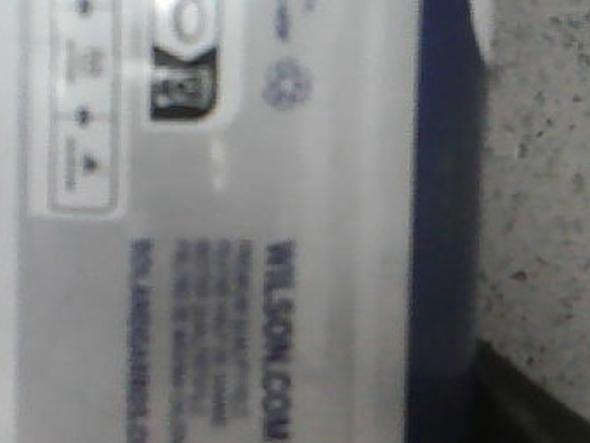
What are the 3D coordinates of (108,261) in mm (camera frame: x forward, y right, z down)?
(70, -15, 3)

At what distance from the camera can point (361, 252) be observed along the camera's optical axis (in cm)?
7.4

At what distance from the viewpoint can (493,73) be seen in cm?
16.0

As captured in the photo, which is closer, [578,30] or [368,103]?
[368,103]

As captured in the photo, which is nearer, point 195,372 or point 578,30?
point 195,372

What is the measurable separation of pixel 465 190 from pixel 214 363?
0.027 m

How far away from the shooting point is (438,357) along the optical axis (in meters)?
0.080

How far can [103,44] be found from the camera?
2.65 inches

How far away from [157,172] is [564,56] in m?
0.117

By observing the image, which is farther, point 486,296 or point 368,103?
point 486,296

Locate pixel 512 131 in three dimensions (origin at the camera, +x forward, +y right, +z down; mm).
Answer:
(164, 40, -17)

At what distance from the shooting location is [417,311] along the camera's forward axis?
0.078 metres

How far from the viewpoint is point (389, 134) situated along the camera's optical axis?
74 mm

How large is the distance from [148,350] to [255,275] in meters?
0.011

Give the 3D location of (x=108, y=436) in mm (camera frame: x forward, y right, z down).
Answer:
(71, -16, 18)

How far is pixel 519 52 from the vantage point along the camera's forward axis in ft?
0.531

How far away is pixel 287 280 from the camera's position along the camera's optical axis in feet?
0.237

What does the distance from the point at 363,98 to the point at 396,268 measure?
0.015m

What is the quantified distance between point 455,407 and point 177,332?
28 mm

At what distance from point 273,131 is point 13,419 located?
0.033m

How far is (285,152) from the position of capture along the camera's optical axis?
0.070 metres
